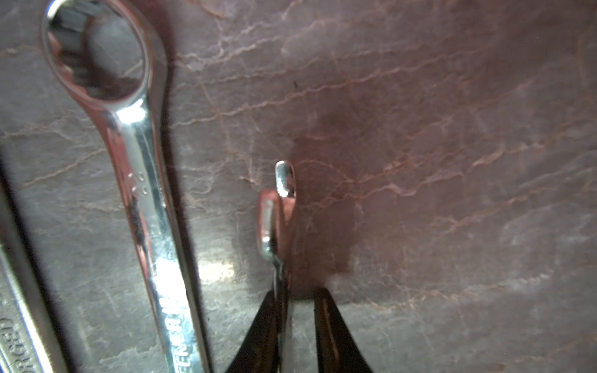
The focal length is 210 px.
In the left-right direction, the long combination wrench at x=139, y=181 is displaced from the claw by 6 centimeters to the left.
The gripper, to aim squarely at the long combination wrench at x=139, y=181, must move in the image up.
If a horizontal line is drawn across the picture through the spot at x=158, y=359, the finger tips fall above it.
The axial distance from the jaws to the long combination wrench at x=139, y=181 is 1 centimeter.
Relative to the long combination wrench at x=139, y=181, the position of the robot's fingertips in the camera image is lower.
